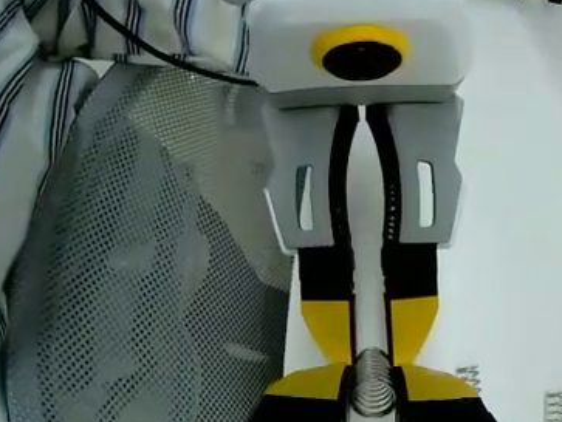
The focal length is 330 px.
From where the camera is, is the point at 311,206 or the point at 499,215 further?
the point at 499,215

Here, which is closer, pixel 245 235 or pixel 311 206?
pixel 311 206

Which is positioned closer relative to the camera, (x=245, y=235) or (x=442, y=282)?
(x=442, y=282)

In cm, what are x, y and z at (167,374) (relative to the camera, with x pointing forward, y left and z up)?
(19.6, 8.4, -10.8)

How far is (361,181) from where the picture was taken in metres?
0.28

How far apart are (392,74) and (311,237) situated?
0.230 ft

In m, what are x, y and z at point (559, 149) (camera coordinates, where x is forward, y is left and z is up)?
(0.224, -0.258, 0.065)

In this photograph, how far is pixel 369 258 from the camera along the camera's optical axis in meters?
0.24

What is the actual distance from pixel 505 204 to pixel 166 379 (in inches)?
11.42

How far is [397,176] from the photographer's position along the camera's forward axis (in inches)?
5.03

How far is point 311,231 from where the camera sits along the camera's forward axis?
0.435 ft

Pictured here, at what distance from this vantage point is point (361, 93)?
4.47 inches

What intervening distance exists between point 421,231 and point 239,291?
17.9cm

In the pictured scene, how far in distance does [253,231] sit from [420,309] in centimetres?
18.8

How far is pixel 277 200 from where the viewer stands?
0.14 m

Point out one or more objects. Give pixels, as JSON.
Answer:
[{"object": "mesh chair", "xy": [138, 313]}]

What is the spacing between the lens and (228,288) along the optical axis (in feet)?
0.84

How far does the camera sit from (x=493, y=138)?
0.25 m
